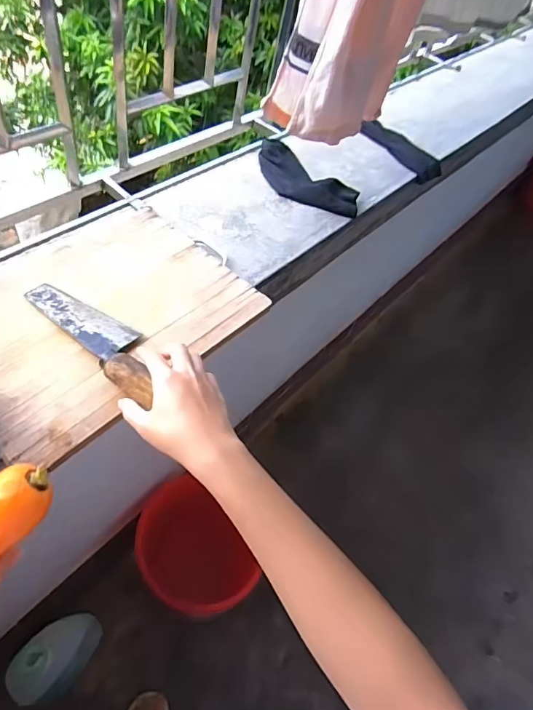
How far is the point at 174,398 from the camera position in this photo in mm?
353

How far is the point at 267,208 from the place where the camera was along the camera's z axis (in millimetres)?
777

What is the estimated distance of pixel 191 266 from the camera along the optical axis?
633 millimetres

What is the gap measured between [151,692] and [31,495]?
3.680ft

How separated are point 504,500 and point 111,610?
1.317 metres

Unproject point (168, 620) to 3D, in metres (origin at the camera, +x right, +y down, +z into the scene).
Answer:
(-0.281, 0.726, 1.201)

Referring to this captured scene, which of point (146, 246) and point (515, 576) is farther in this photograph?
point (515, 576)

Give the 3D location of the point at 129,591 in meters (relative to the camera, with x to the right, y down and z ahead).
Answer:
(-0.394, 0.657, 1.206)

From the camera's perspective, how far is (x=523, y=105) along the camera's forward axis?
1.310m

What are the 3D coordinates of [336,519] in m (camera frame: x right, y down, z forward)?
(0.191, 0.481, 1.348)

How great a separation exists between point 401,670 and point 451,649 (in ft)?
4.019

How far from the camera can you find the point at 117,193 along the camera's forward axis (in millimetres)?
741

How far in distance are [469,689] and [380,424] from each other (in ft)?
2.770

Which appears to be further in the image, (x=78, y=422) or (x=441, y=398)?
(x=441, y=398)

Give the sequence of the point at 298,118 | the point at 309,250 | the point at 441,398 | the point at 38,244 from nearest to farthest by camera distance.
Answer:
the point at 298,118 < the point at 38,244 < the point at 309,250 < the point at 441,398

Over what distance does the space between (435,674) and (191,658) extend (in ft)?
3.581

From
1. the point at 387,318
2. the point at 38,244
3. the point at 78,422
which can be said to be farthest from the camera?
the point at 387,318

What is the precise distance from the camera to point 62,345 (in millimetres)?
493

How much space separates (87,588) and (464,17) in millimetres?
1492

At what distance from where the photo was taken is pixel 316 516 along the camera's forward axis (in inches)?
50.86

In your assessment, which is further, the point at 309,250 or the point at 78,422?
the point at 309,250

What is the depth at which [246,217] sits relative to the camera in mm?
751

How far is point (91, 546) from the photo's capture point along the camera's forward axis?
3.676ft
